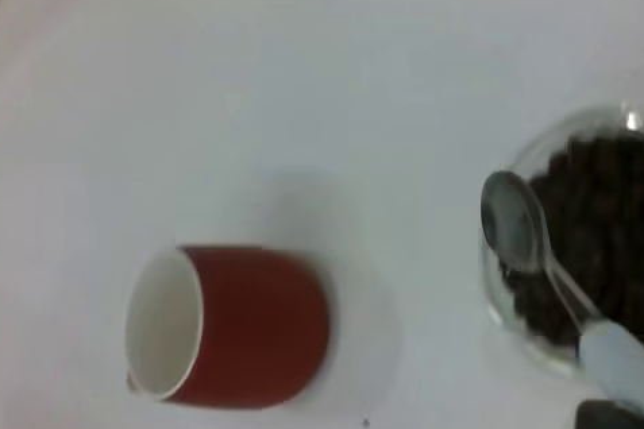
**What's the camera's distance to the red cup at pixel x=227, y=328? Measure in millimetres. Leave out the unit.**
410

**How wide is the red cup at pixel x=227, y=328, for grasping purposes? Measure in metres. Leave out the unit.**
0.112

